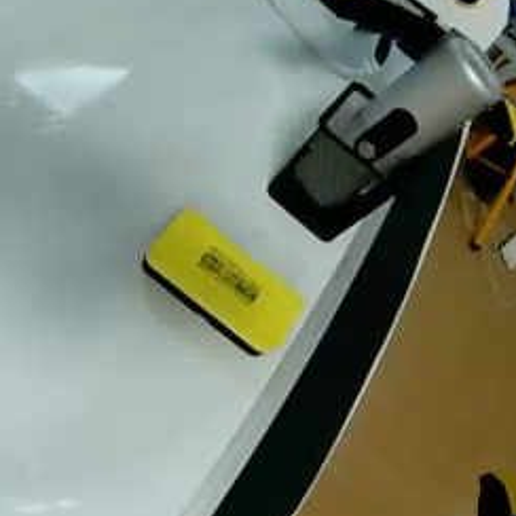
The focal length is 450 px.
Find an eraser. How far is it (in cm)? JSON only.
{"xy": [223, 280], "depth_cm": 30.1}
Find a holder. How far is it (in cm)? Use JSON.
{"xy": [328, 178], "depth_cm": 32.5}
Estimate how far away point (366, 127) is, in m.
0.280
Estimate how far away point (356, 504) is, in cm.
114.7
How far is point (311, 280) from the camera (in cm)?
35.8
